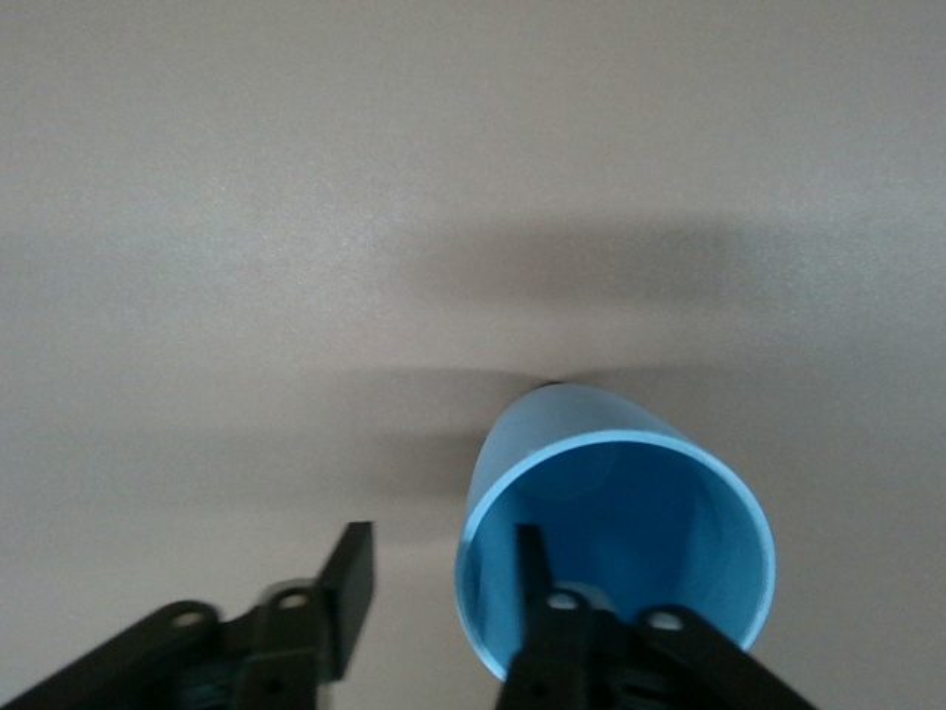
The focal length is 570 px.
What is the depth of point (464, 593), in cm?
13.1
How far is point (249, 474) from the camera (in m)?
0.234
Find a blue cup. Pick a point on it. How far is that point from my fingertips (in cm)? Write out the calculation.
Where the fingertips would meet: pixel (441, 578), depth ≈ 16.4 cm
Blue cup: pixel (648, 521), depth ≈ 19.5 cm
Forward = object depth - fingertip depth = 19.5 - 16.4 = 3.1 cm
Right of the fingertips ≈ 6.8 cm
Down from the fingertips ≈ -0.8 cm
Total distance = √(forward² + right² + down²) = √(3.1² + 6.8² + (-0.8)²) = 7.5 cm
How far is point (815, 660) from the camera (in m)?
0.249
